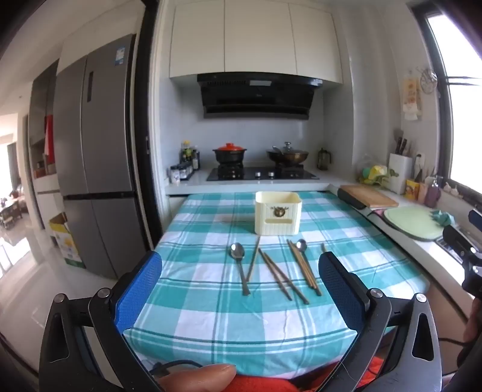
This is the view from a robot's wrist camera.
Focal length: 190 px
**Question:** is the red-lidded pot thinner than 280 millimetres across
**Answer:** Yes.

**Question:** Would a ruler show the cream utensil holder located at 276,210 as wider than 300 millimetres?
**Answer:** No.

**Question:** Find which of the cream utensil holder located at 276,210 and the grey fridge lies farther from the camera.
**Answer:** The grey fridge is the more distant one.

